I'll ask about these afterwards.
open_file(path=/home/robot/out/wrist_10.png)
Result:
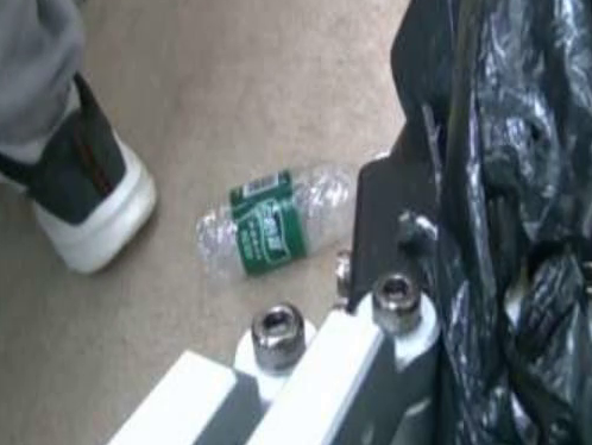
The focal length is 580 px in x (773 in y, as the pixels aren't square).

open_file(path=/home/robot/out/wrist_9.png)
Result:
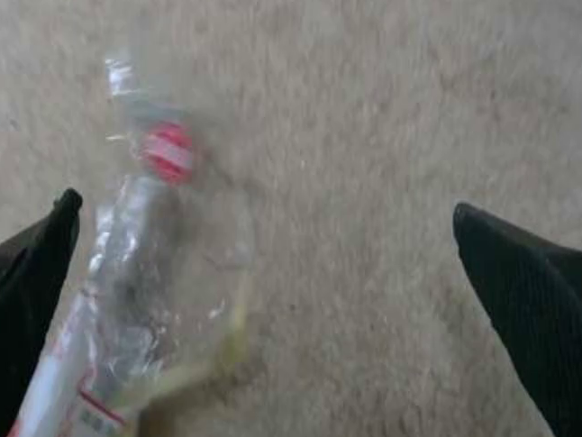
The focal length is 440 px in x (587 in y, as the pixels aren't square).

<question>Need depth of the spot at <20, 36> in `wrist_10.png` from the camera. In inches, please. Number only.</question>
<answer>17.8</answer>
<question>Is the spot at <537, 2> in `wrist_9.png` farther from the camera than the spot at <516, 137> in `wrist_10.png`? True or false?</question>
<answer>True.</answer>
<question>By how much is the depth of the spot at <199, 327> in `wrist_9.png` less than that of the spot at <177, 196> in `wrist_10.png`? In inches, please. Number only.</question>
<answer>17.4</answer>
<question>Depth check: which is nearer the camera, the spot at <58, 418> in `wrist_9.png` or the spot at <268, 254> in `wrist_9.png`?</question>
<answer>spot at <58, 418> in `wrist_9.png`</answer>
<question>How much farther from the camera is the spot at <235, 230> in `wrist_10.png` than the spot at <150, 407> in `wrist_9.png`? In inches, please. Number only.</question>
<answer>14.2</answer>
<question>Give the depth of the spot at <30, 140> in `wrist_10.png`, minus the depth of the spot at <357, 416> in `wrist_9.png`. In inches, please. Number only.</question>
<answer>14.0</answer>
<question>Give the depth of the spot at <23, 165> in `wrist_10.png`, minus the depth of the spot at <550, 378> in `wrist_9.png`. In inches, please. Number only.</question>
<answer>16.4</answer>
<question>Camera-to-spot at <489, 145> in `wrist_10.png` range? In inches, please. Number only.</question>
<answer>3.9</answer>
